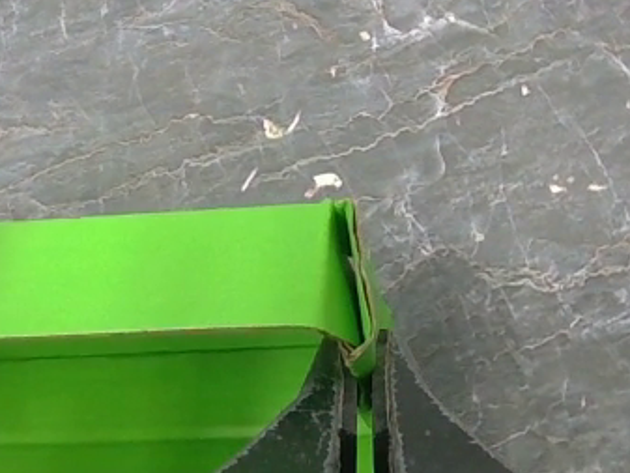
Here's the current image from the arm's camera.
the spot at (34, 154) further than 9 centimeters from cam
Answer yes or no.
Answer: Yes.
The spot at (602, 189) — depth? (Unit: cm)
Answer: About 19.2 centimeters.
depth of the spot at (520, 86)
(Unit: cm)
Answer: 21.0 centimeters.
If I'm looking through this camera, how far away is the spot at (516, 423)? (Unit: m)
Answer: About 0.172 meters.
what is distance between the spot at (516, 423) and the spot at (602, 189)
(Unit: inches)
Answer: 2.7 inches
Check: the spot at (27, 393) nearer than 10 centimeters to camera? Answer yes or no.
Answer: No.
